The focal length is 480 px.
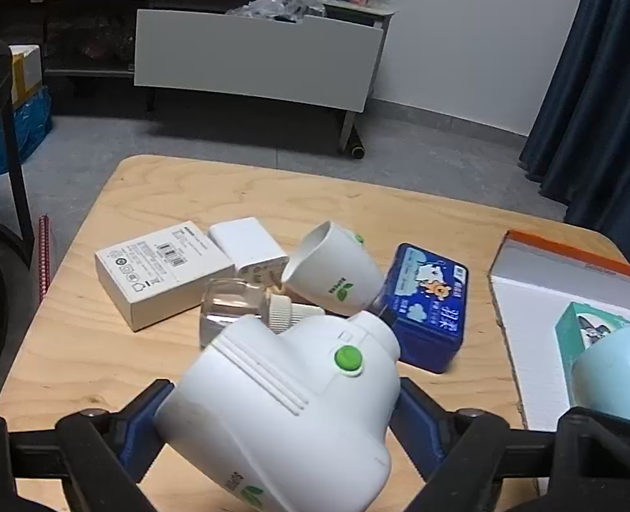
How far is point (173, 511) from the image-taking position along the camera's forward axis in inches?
7.69

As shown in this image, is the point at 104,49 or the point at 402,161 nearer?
the point at 104,49

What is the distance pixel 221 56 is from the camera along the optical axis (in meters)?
1.065

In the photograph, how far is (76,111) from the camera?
1.302 meters

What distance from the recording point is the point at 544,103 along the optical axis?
1.507m

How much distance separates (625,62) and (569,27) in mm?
355

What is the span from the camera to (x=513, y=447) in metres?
0.092

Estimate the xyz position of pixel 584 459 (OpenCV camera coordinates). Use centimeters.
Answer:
(5.7, 4.1, 8.3)

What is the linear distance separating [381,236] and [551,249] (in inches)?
5.88

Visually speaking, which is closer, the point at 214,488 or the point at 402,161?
the point at 214,488

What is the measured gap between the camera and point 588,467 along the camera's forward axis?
0.269 ft

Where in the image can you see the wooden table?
[131, 367]

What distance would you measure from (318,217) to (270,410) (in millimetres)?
317

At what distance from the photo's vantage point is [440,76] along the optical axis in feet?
5.247

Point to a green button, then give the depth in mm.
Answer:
[349,359], 120 mm

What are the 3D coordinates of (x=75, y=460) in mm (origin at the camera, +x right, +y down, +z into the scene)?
(-44, 37, 74)

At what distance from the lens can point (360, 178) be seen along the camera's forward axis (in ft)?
4.244

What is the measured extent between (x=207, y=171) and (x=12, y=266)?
0.575m

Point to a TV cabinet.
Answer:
(253, 53)

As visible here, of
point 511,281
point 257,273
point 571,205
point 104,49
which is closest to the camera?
point 257,273
